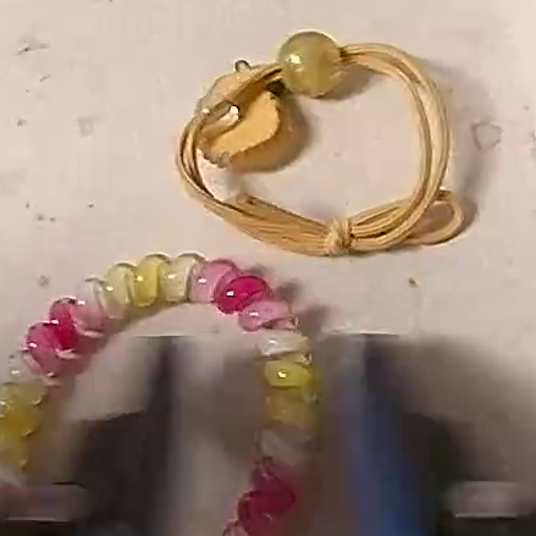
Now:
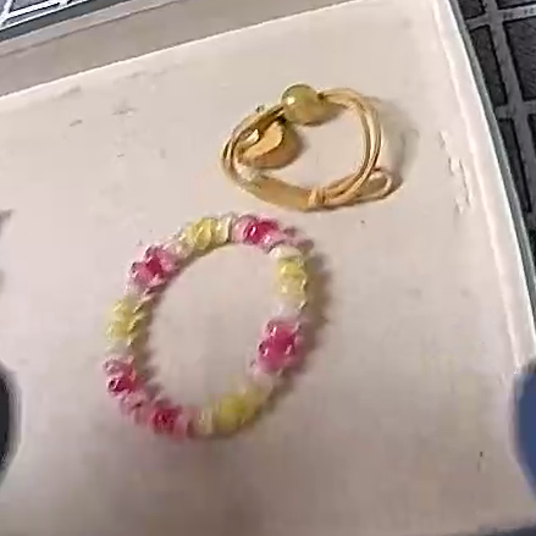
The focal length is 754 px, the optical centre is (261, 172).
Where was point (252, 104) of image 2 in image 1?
[229, 57]
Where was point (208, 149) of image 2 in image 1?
[155, 125]
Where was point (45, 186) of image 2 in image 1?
out of view
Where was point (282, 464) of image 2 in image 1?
out of view
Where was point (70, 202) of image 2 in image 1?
out of view
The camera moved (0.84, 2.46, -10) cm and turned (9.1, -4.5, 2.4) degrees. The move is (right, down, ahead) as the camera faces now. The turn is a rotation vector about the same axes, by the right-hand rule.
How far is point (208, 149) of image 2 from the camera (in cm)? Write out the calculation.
Same point in image 1: (155, 125)
Lens distortion: small
Corrected for the turn = (155, 125) rotated by (-9.1, 4.5, -2.4) degrees = (215, 248)
Parallax in y = 248 - 149 = 99 px
Pixels from centre = 248 - 172 = 76 px
Depth = (focal length · move down - pixels from centre · move ahead) / parallax = (754 · 2.46 - 76 · (-10)) / 99 = (1854.84 - (-760)) / 99 = 2614.84 / 99 = 26.4 cm
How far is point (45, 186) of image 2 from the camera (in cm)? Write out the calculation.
Same point in image 1: out of view, so can't triangulate
Estimated depth ≈ 28.1 cm
